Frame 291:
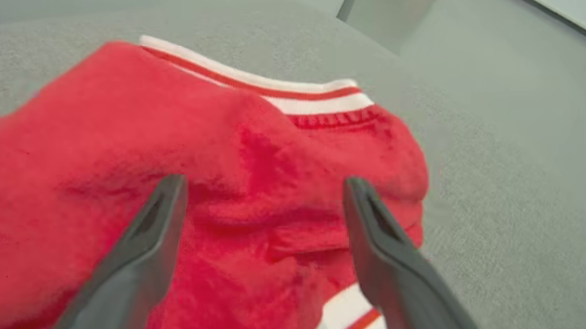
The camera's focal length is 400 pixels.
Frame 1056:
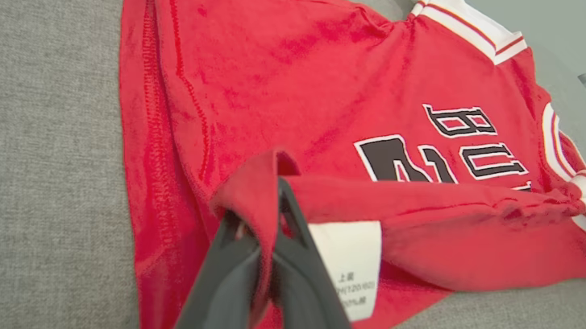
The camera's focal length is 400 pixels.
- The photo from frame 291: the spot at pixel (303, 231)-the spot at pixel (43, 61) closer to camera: the spot at pixel (303, 231)
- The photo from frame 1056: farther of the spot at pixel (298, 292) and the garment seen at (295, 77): the garment seen at (295, 77)
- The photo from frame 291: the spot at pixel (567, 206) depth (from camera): 41.4 centimetres
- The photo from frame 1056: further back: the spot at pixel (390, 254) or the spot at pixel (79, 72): the spot at pixel (390, 254)
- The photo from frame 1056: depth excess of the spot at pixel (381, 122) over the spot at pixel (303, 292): 18.5 centimetres
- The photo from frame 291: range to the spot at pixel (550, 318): 27.9 centimetres
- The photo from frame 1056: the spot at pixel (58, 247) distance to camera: 13.1 centimetres
